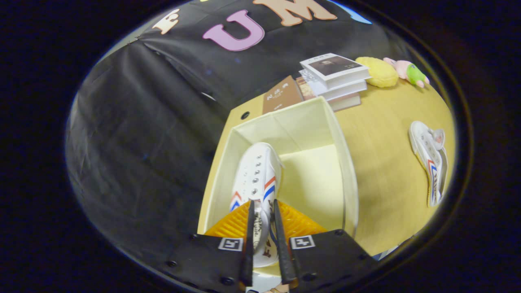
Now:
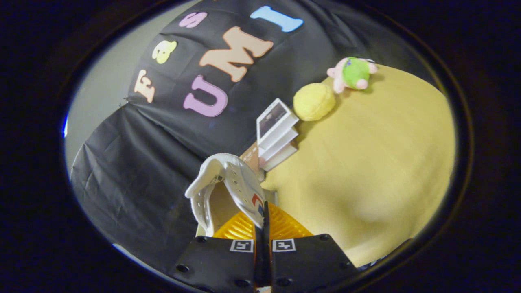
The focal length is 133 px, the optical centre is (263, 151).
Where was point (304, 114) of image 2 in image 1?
[374, 76]
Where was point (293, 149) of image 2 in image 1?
[357, 102]
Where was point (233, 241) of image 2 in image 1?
on the gripper
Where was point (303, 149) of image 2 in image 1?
[368, 106]
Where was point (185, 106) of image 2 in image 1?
[206, 35]
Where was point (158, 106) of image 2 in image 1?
[171, 37]
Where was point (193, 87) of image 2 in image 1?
[229, 19]
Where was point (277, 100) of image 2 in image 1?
[332, 54]
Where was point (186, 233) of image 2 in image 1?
[161, 192]
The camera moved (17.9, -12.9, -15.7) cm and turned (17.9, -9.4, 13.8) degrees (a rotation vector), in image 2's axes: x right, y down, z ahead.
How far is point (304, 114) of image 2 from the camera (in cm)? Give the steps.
Match in image 1: (374, 76)
Lens distortion: too large to triangulate
Estimated depth: about 42.6 cm
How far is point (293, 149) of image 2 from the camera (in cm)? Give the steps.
Match in image 1: (357, 102)
Lens distortion: too large to triangulate
Estimated depth: about 44.8 cm
